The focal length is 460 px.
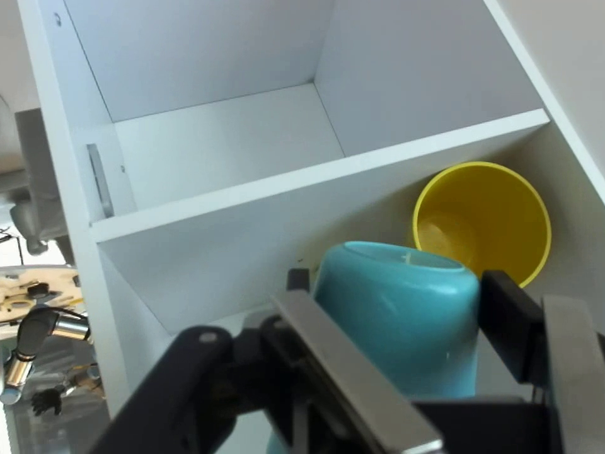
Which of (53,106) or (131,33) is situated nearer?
(53,106)

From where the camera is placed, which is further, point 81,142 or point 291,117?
point 291,117

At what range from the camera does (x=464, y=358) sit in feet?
0.470

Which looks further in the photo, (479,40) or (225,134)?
(225,134)

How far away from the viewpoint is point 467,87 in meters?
0.315

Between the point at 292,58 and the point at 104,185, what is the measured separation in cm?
33.3

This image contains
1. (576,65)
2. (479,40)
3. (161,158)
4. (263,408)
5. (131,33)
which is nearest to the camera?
(263,408)

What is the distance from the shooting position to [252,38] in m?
0.468

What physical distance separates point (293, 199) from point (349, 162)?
0.032 m

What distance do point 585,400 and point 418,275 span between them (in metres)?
0.058

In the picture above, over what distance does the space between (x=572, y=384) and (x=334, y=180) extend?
147 mm

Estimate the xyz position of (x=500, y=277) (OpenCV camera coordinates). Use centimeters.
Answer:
(6.7, 1.7, 15.6)

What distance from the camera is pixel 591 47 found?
0.805 ft

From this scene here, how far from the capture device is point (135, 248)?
0.209 meters

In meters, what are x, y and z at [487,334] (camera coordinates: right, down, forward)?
(0.064, 0.037, 0.158)

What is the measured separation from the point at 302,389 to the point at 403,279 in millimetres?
51

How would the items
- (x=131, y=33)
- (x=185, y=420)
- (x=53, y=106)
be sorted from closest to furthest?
1. (x=185, y=420)
2. (x=53, y=106)
3. (x=131, y=33)

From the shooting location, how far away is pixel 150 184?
1.646 ft

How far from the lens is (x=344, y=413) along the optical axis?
8.3 centimetres

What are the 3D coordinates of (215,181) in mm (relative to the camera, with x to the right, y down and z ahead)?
(-97, -51, 515)

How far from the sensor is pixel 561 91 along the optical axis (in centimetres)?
25.2

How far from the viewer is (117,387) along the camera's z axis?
17.1 centimetres
